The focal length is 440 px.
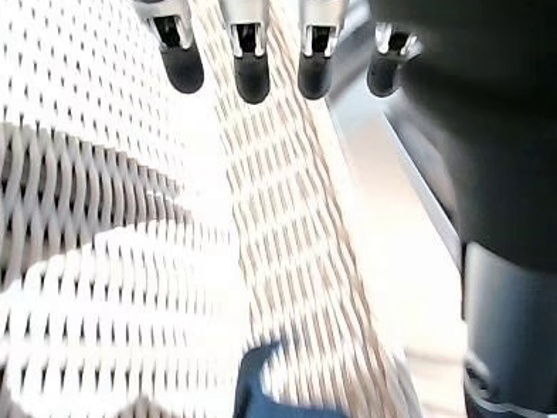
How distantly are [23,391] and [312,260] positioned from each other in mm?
129

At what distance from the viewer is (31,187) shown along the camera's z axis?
5.78 inches

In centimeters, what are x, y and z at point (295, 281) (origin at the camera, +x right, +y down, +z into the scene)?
(0.8, 3.5, 21.2)

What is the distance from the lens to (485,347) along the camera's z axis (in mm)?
73

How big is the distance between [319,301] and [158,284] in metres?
0.073

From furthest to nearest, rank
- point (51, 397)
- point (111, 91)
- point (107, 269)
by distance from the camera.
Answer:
point (111, 91)
point (107, 269)
point (51, 397)

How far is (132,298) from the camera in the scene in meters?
0.165

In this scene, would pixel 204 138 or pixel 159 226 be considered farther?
pixel 204 138

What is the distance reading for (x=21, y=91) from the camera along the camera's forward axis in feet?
0.518

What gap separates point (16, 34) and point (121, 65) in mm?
51

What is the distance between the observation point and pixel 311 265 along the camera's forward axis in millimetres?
213

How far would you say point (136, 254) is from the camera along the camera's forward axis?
174mm

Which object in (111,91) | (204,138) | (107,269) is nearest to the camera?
(107,269)

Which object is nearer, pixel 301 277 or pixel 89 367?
pixel 89 367

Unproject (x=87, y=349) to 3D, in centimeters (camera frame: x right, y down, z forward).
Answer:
(-6.3, 4.6, 14.4)

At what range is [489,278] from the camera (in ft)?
0.219

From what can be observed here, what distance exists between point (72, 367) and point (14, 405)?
0.064ft

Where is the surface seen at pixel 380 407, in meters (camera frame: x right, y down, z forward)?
(0.040, 0.079, 0.177)

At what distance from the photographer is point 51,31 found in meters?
0.183

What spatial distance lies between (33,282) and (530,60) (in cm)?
14.2

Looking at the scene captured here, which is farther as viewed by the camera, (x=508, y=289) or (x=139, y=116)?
(x=139, y=116)

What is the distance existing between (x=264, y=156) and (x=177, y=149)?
0.049 m

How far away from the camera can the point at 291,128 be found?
248 mm
